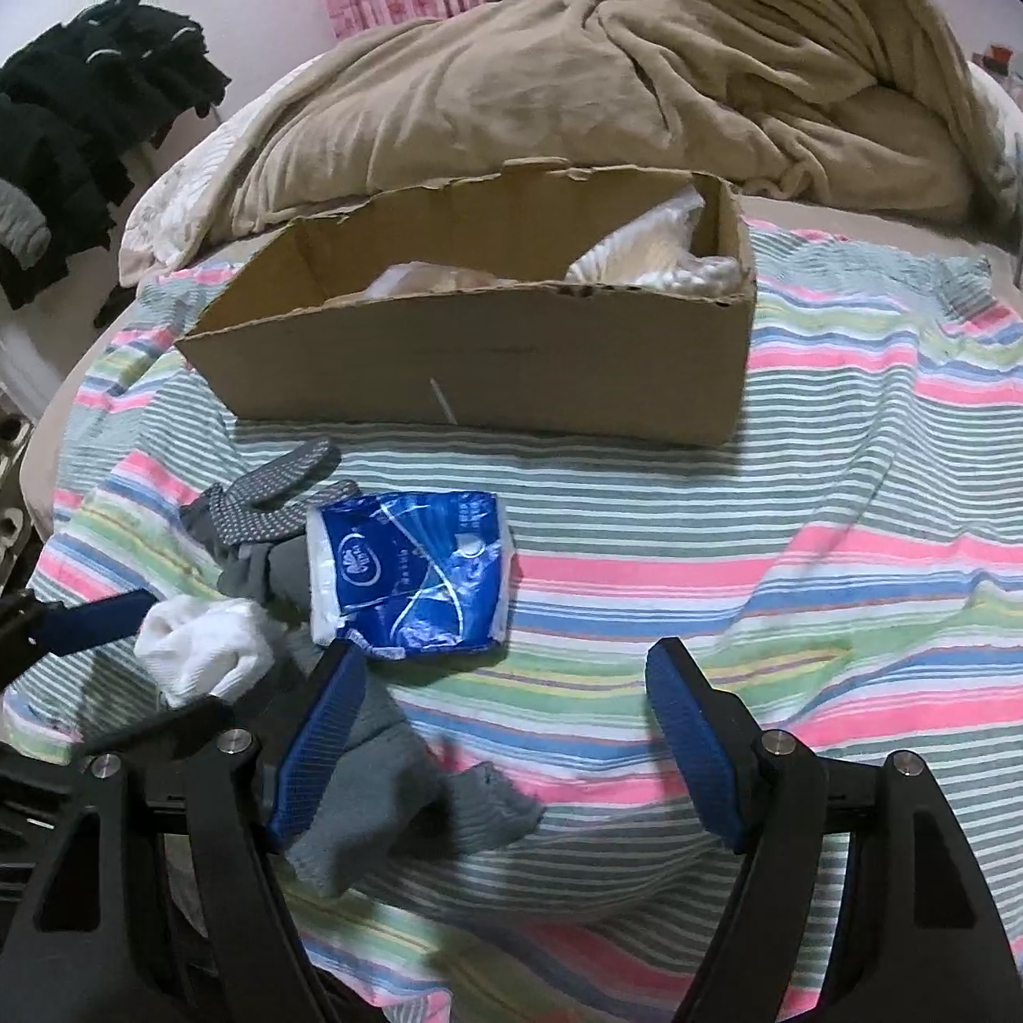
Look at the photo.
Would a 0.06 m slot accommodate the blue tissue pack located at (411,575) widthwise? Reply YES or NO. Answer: NO.
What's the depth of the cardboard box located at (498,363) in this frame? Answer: 16.0 cm.
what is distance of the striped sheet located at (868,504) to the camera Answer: 14.2 cm.
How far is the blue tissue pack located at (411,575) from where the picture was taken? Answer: 16.9 cm.
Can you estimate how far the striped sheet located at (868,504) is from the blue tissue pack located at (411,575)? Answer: 17.1 cm.
